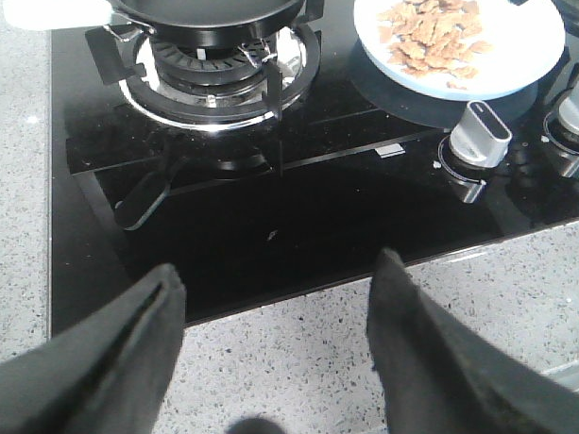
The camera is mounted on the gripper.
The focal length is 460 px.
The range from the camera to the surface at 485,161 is 341 mm.
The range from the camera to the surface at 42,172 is 355 mm.
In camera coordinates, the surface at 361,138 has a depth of 373 mm.
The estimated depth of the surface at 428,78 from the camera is 399 mm.
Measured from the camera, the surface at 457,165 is 356 mm away.
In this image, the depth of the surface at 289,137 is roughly 372 mm.
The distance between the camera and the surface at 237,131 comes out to 375 mm.
